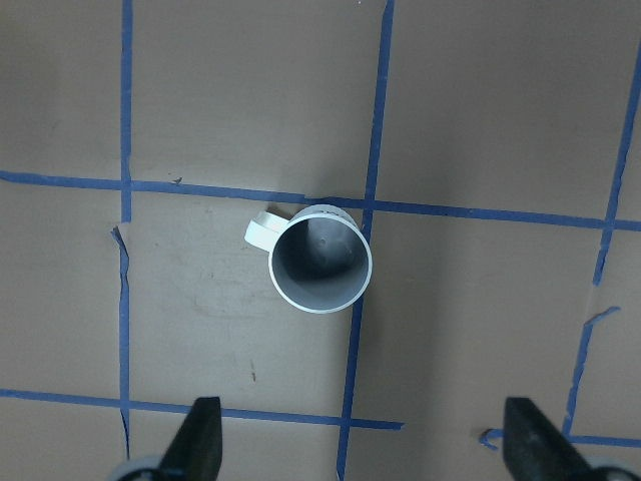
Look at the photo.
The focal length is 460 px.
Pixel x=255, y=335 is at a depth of 487 millimetres.
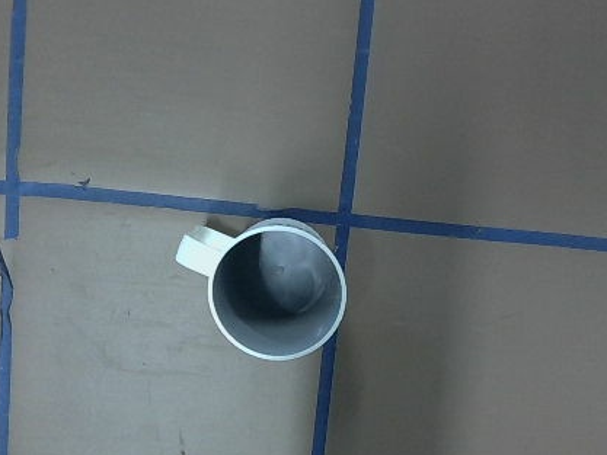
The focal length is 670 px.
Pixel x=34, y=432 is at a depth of 508 millimetres.
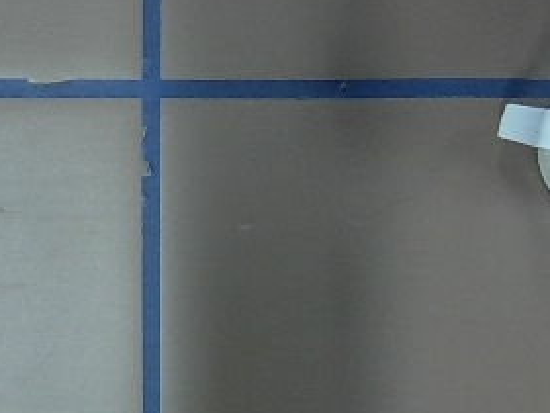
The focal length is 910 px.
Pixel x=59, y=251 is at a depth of 477 millimetres.
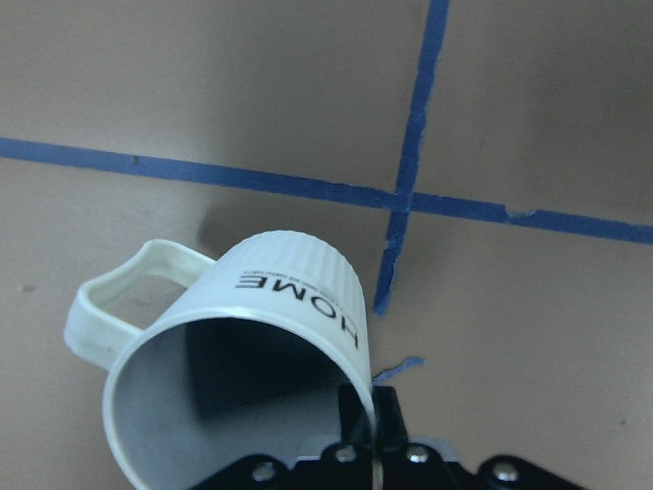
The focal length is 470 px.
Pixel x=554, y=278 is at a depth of 253 millimetres.
